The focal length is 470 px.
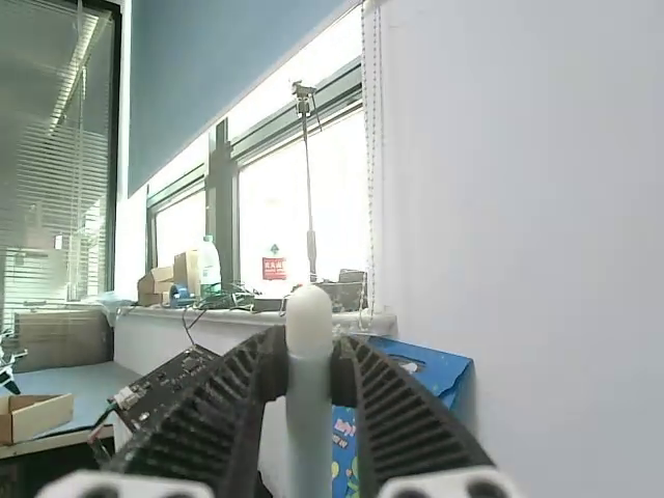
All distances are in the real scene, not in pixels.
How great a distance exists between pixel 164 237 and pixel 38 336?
35.02 inches

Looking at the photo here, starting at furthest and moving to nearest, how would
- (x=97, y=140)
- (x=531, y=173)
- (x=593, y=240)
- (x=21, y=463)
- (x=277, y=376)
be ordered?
(x=97, y=140) → (x=21, y=463) → (x=531, y=173) → (x=593, y=240) → (x=277, y=376)

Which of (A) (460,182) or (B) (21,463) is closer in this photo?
(A) (460,182)

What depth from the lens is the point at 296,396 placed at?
0.125m

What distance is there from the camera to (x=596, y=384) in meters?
0.472

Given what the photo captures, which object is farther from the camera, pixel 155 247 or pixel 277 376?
pixel 155 247

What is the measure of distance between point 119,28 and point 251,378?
355.4 cm

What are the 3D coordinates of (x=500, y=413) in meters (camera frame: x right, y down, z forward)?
(0.187, 0.193, 0.553)

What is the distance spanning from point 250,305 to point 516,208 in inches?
33.79

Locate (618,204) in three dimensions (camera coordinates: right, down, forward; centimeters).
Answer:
(27.8, -4.5, 47.1)

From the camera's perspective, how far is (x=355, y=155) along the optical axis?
1018 millimetres

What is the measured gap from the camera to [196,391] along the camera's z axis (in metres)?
0.098

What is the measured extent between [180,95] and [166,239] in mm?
844

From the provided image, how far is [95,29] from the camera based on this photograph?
2962 millimetres

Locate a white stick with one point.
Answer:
(308, 312)

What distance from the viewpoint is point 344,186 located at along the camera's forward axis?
1.042m

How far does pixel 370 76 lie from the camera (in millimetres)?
847

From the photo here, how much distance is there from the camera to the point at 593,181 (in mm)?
495
